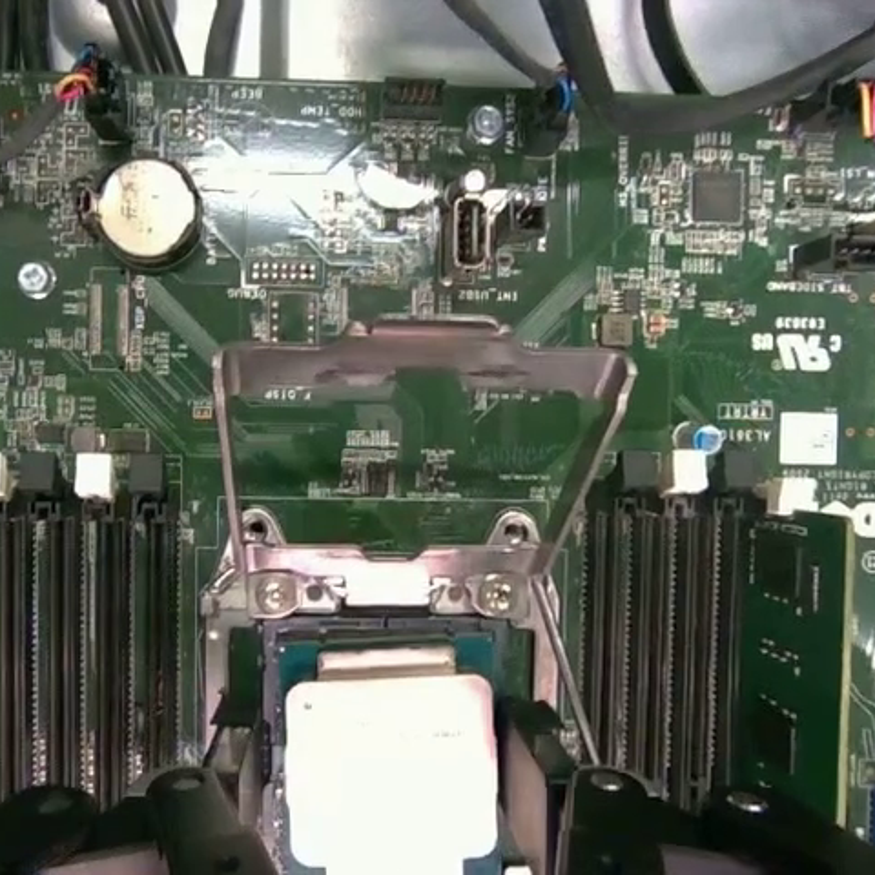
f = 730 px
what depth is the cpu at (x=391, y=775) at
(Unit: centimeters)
13.5 cm, roughly.

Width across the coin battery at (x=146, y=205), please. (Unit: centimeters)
Maybe 2.3 cm.

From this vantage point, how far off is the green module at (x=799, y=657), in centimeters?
13.8 cm.

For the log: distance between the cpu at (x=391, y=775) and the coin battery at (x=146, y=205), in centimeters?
It comes to 12.2 cm.

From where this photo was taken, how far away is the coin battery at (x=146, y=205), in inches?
5.8 in, roughly.

